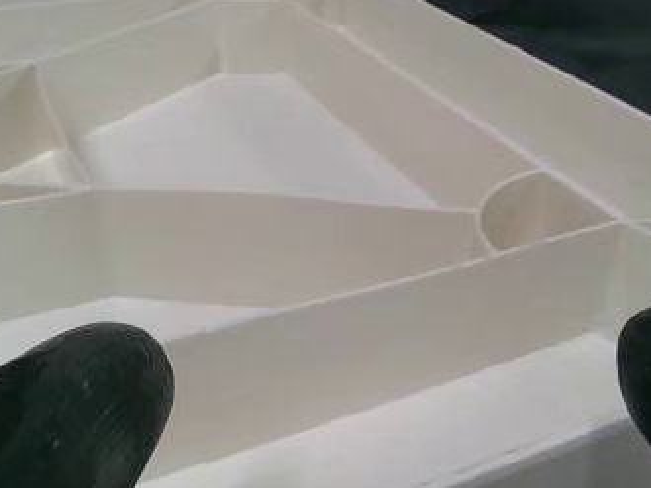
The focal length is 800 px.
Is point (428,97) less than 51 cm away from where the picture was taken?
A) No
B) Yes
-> B
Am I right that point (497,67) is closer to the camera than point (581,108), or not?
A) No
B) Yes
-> A
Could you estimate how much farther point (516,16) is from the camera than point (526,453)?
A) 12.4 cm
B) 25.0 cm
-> B
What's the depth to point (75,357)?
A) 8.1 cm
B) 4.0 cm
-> A
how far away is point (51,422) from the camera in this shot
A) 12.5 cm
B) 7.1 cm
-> B
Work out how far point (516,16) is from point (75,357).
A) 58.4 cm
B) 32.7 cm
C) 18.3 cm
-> B
